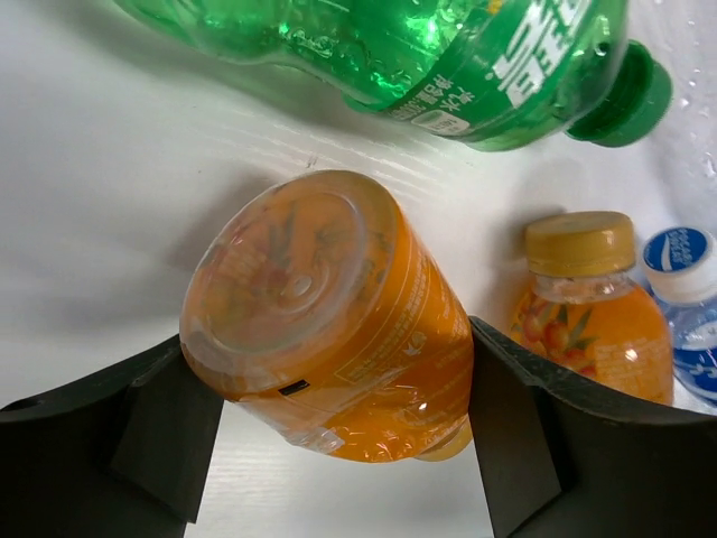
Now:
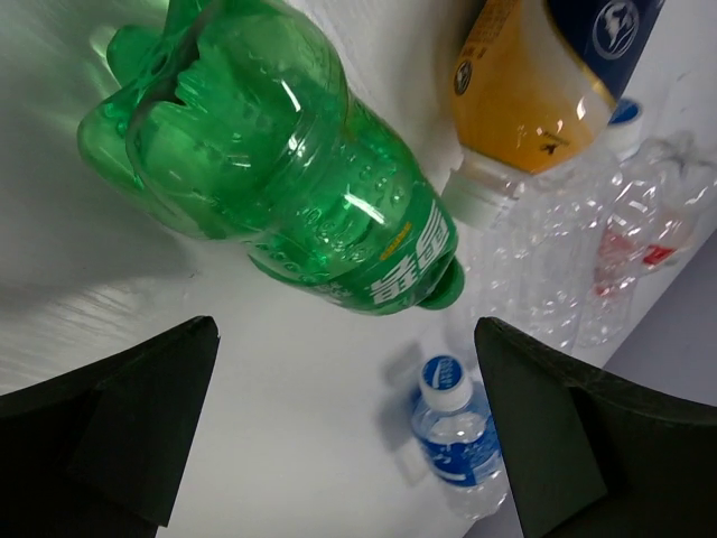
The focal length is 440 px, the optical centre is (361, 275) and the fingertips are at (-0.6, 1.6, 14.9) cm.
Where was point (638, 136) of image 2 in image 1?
out of view
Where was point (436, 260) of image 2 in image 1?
[594, 7]
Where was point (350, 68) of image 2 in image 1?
out of view
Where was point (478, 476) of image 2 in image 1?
out of view
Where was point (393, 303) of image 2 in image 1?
[541, 101]
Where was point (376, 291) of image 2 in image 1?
[507, 81]
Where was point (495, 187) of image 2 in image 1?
out of view
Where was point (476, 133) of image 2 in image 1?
out of view
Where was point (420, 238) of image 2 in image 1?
out of view
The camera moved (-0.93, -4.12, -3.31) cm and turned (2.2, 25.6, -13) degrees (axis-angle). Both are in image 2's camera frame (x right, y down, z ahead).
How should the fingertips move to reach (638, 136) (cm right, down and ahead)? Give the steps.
Same point in image 1: out of view, so can't triangulate
Estimated depth ≈ 22.3 cm
Right of the camera ≈ 14.2 cm
Down from the camera ≈ -7.2 cm
From the fingertips = (right, down, depth) - fingertips = (14.2, -7.2, 22.3) - (-0.6, 1.6, 14.9) = (14.8, -8.8, 7.4) cm
Between the fingers? no
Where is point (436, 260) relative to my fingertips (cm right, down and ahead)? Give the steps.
Same point in image 1: (594, 7)
Lens distortion: small
Without the rotation = (594, 7) rotated by (-2.2, -25.6, 13) degrees = (420, 93)
Parallax in y = 93 - 260 = -167 px
Pixels from centre = 93 - 275 = -182 px
Depth = (focal length * move down - pixels from centre * move ahead) / parallax = (440 * (-4.12) - (-182) * (-3.31)) / (-167) = (-1812.8 - 602.42) / (-167) = -2415.22 / (-167) = 14.5 cm
Right of the camera = (x - centre x) * depth / focal length = (436 - 361) * 14.5 / 440 = 2.5 cm
Down from the camera = (y - centre y) * depth / focal length = (260 - 275) * 14.5 / 440 = -0.5 cm
From the fingertips = (right, down, depth) - fingertips = (2.5, -0.5, 14.5) - (-0.6, 1.6, 14.9) = (3.1, -2.1, -0.4) cm
Between the fingers? maybe
